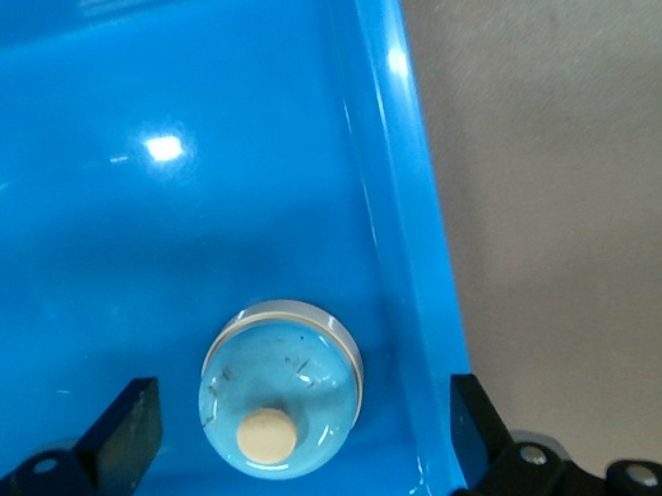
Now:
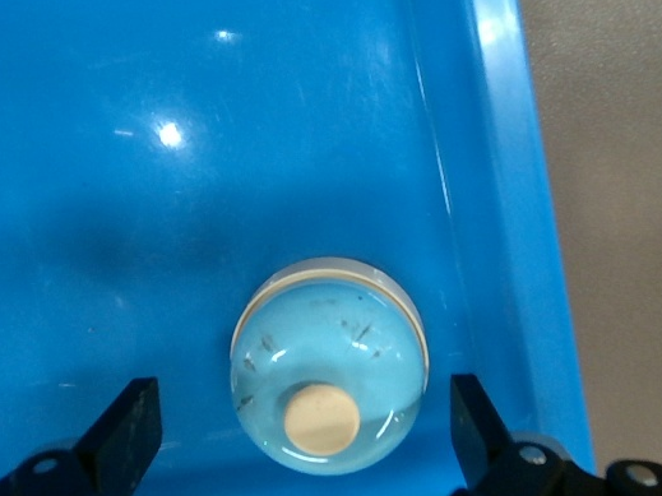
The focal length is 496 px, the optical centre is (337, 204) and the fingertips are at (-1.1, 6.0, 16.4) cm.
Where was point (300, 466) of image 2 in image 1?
[254, 472]
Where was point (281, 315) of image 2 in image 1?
[238, 351]
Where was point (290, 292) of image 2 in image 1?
[246, 332]
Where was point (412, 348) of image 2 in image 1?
[344, 377]
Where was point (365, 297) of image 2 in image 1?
[306, 337]
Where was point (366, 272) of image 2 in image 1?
[309, 312]
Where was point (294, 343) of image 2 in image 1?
[247, 375]
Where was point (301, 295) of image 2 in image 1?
[255, 334]
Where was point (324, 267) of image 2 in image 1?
[275, 309]
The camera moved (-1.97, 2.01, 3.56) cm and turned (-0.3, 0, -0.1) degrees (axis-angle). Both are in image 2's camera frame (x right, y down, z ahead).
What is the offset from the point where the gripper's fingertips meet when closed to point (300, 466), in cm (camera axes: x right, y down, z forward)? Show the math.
In image 1: (254, 472)
Lens distortion: small
With the camera's turn undone = (254, 472) rotated by (0.3, 0, 0.1) degrees = (254, 469)
Parallax in x = 254 - 300 = -46 px
Pixels from centre = 254 - 337 = -83 px
Depth = (focal length × move right - pixels from centre × move ahead) / parallax = (496 × (-1.97) - (-83) × 3.56) / (-46) = (-977.12 - (-295.48)) / (-46) = -681.64 / (-46) = 14.8 cm
Right of the camera = (x - centre x) × depth / focal length = (300 - 337) × 14.8 / 496 = -1.1 cm
Down from the camera = (y - centre y) × depth / focal length = (466 - 204) × 14.8 / 496 = 7.8 cm
Offset = (right, down, depth) - fingertips = (-1.1, 7.8, 14.8) - (-1.1, 6.0, 16.4) = (0.0, 1.8, -1.6) cm
Between the fingers? maybe
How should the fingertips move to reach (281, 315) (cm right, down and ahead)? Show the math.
In image 1: (238, 351)
Lens distortion: small
With the camera's turn undone = (238, 351) rotated by (0.3, 0, 0.1) degrees = (238, 348)
Parallax in x = 238 - 281 = -43 px
Pixels from centre = 238 - 337 = -99 px
Depth = (focal length × move right - pixels from centre × move ahead) / parallax = (496 × (-1.97) - (-99) × 3.56) / (-43) = (-977.12 - (-352.44)) / (-43) = -624.68 / (-43) = 14.5 cm
Right of the camera = (x - centre x) × depth / focal length = (281 - 337) × 14.5 / 496 = -1.6 cm
Down from the camera = (y - centre y) × depth / focal length = (315 - 204) × 14.5 / 496 = 3.2 cm
Offset = (right, down, depth) - fingertips = (-1.6, 3.2, 14.5) - (-1.1, 6.0, 16.4) = (-0.5, -2.8, -1.9) cm
Between the fingers? no
